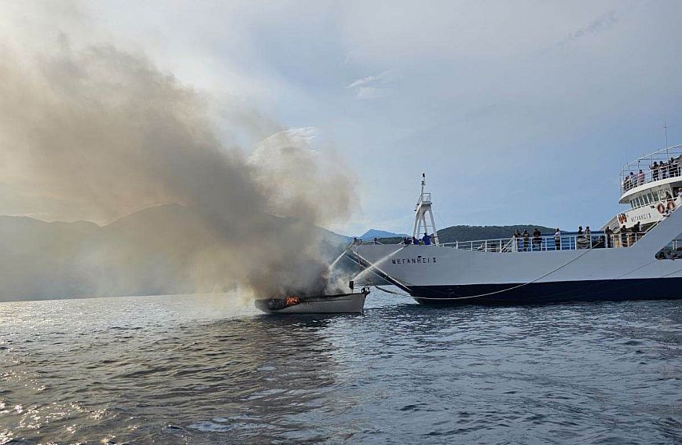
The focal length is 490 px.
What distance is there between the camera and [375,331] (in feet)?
85.9

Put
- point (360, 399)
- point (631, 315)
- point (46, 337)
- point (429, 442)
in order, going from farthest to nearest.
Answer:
point (46, 337) > point (631, 315) > point (360, 399) > point (429, 442)

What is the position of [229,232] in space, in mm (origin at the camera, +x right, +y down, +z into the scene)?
(-8119, 746, 35750)

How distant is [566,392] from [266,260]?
88.0ft

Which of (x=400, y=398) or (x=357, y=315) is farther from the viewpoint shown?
(x=357, y=315)

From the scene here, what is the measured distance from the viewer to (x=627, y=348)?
17.8 meters

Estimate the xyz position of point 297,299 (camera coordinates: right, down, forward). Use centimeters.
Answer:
(-337, 596, 3788)

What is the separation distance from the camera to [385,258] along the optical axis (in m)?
39.8

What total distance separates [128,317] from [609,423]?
56389 mm

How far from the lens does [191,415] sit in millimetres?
10922

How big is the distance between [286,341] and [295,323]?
331 inches

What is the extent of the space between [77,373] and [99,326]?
2815cm

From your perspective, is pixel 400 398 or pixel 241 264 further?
pixel 241 264

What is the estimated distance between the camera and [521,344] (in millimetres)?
19734

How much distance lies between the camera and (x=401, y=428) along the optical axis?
32.1ft

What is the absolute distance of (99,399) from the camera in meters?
12.9

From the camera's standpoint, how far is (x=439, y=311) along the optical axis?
35.3 m

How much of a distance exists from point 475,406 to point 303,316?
2608 centimetres

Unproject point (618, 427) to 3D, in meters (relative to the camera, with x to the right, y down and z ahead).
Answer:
(5.34, 3.94, 9.41)

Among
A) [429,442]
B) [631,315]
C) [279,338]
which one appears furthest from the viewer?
[631,315]

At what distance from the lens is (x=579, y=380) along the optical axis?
13.3 m

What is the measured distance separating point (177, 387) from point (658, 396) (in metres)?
12.3
